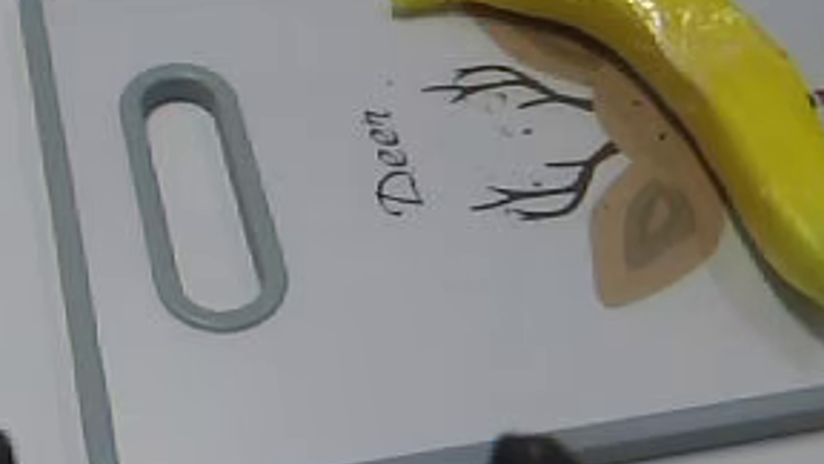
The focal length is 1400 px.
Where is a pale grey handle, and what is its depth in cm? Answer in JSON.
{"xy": [198, 87], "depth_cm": 48.7}
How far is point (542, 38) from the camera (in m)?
0.50
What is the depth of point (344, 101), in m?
0.48
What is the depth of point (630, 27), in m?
0.47
